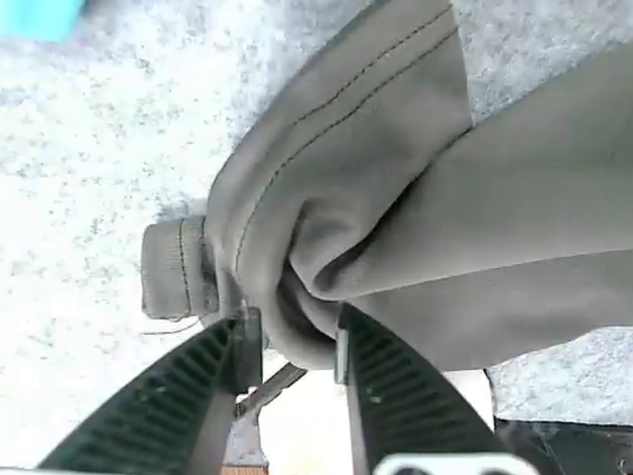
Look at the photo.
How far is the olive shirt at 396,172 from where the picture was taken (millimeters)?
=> 169 millimeters
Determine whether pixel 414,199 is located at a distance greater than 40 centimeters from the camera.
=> no
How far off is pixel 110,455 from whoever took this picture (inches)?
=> 3.2 inches
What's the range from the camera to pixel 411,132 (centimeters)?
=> 16.5 centimeters
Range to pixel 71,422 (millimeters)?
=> 237 millimeters
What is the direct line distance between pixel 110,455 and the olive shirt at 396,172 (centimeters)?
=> 11.8 centimeters
